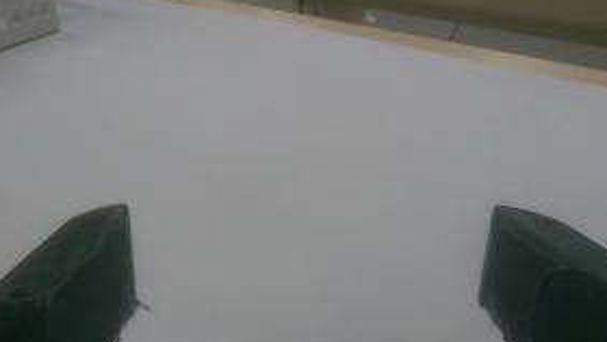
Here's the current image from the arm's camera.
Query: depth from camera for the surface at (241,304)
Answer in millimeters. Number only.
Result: 192
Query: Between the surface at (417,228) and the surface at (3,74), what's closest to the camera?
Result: surface at (417,228)
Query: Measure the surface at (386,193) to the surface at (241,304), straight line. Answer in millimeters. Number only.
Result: 107
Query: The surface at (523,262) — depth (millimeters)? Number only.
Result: 86
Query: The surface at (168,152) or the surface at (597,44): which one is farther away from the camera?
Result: surface at (597,44)
